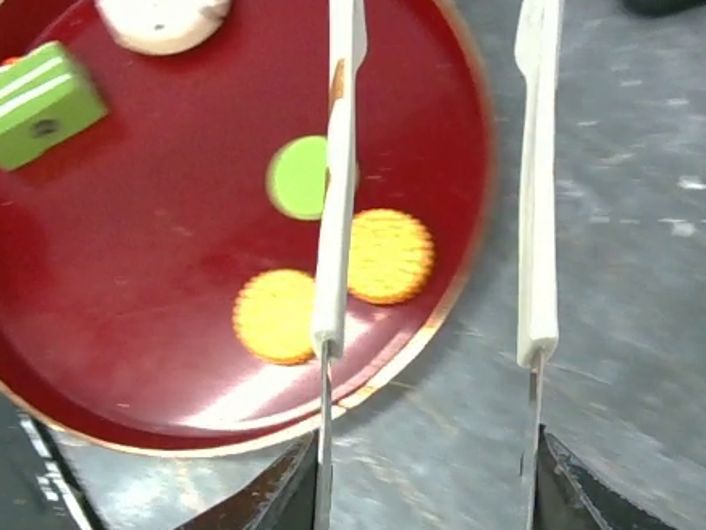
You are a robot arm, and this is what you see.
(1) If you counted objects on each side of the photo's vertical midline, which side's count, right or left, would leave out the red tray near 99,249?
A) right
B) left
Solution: A
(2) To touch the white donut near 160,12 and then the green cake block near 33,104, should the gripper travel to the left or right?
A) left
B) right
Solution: A
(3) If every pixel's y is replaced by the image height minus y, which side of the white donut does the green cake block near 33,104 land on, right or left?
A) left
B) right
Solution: A
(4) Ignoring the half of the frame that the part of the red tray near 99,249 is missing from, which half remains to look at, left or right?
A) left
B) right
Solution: A
